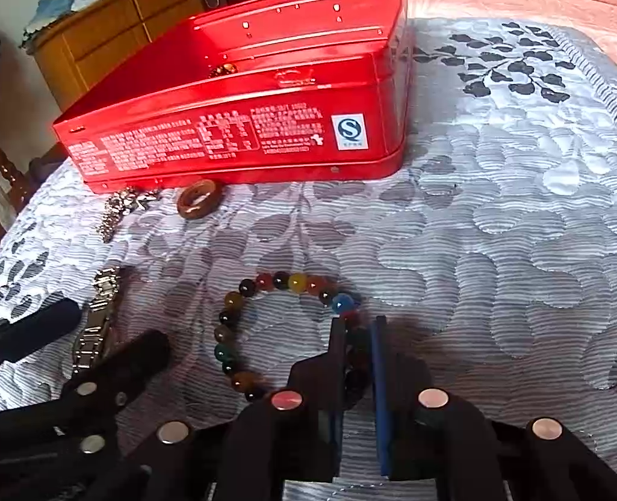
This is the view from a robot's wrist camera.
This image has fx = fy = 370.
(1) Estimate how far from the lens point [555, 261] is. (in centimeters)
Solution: Approximately 12.7 cm.
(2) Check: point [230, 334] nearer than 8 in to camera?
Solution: Yes.
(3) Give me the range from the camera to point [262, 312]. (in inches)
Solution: Approximately 6.0 in.
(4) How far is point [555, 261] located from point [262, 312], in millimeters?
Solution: Approximately 124 mm.
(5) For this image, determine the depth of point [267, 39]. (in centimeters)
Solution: Approximately 35.3 cm.
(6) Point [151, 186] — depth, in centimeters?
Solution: Approximately 23.5 cm.
